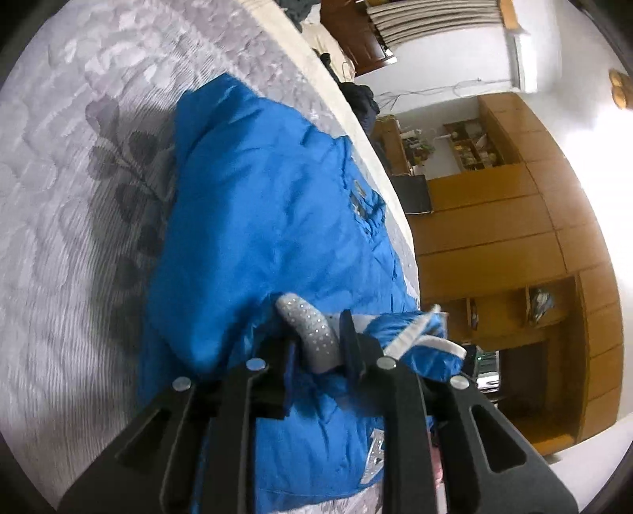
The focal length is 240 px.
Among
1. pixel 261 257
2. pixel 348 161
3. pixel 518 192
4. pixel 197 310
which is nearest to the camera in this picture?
pixel 197 310

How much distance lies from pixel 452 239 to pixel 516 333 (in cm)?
100.8

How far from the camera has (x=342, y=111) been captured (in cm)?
40.1

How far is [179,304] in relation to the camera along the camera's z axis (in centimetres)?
7.9

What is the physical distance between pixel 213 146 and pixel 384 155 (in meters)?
2.192

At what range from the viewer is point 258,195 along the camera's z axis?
10.7 cm

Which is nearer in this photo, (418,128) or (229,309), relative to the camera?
(229,309)

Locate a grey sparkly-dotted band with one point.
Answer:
(313, 332)

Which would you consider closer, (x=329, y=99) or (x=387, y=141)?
(x=329, y=99)

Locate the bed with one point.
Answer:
(59, 198)

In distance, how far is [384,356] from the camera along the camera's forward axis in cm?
8.2

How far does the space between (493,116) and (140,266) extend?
3.264m

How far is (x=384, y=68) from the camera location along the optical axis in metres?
2.041

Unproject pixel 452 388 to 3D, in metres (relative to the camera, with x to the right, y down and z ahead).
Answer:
(0.044, 0.042, 0.063)

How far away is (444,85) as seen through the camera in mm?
2118

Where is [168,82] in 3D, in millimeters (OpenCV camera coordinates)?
(-98, -116, 102)

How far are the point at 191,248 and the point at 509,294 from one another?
214.4cm

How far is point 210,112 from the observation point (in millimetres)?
90

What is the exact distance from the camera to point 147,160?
100 millimetres
